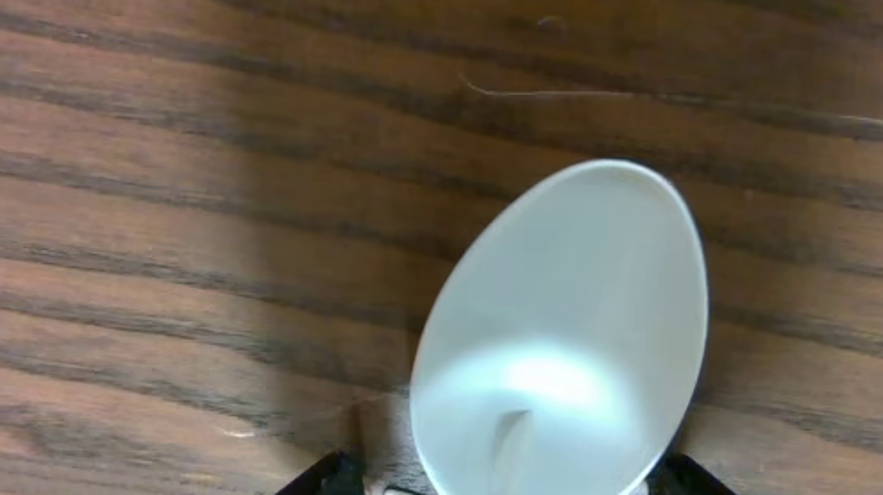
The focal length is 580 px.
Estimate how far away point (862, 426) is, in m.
0.093
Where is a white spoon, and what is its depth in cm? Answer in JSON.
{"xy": [563, 340], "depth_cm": 8.2}
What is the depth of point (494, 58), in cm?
7.5
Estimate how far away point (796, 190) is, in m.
0.080
